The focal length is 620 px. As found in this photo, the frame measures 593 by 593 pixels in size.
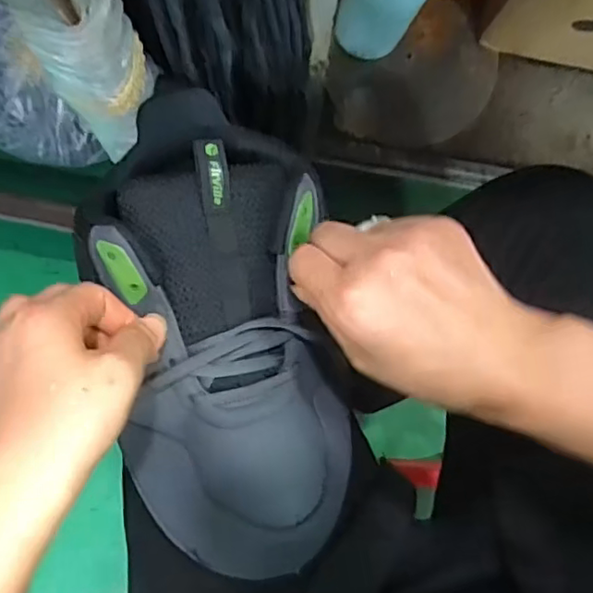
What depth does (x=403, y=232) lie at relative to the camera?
27.7 cm

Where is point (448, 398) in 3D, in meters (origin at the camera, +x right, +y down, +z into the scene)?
(0.067, 0.046, 0.277)

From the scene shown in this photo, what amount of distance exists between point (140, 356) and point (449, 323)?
0.14 metres

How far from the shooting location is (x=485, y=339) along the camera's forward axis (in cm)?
27.0

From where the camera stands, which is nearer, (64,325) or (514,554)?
(64,325)

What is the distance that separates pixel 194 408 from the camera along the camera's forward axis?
0.32 meters

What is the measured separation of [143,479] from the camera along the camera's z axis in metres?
0.34

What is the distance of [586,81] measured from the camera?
2.534ft

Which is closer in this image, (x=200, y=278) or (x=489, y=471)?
(x=200, y=278)

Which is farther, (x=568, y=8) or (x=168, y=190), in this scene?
(x=568, y=8)

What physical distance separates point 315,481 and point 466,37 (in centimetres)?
60.8

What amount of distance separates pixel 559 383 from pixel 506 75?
0.58 metres

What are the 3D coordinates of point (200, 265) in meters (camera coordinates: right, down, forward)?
(-0.051, -0.016, 0.325)

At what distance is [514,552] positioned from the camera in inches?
13.59

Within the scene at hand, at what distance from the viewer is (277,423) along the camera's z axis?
13.04 inches

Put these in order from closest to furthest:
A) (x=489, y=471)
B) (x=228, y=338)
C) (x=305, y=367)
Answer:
(x=228, y=338)
(x=305, y=367)
(x=489, y=471)

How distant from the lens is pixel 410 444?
81.2 cm

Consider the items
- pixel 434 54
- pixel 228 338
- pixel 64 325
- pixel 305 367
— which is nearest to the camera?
pixel 64 325

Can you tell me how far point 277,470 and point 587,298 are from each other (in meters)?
0.27

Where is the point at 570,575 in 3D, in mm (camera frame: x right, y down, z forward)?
(148, 153, 336)

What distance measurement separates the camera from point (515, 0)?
0.65m

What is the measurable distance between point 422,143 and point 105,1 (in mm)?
557

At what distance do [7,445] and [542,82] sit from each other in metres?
0.74
